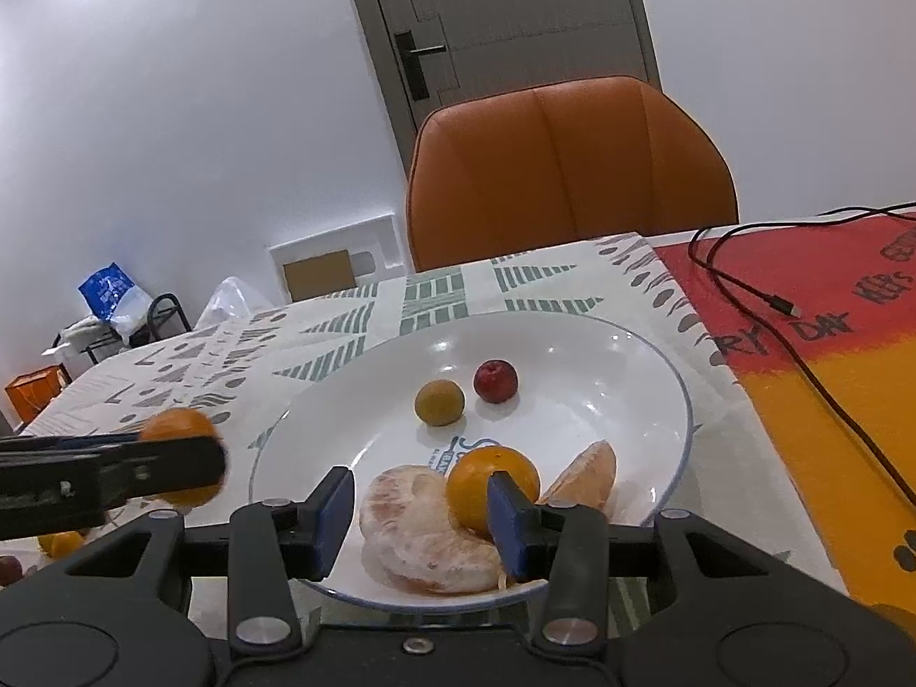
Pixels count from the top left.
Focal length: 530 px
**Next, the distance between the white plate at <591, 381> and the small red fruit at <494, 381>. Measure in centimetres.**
5.5 cm.

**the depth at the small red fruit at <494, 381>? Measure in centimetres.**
29.3 cm.

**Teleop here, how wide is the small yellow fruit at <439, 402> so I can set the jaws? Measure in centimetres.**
2.8 cm.

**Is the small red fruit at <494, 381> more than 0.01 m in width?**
Yep.

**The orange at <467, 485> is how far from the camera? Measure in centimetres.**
21.1 cm.

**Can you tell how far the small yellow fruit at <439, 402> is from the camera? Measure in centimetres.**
28.9 cm.

